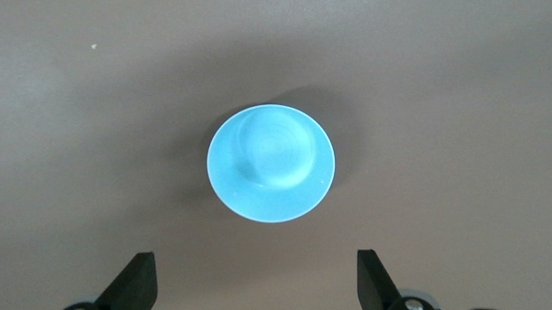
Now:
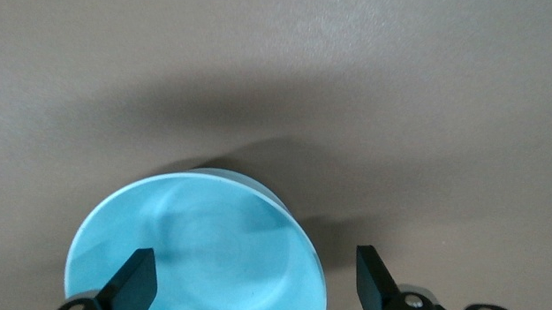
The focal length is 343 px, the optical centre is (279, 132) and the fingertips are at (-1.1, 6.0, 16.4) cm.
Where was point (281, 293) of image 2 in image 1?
[311, 171]
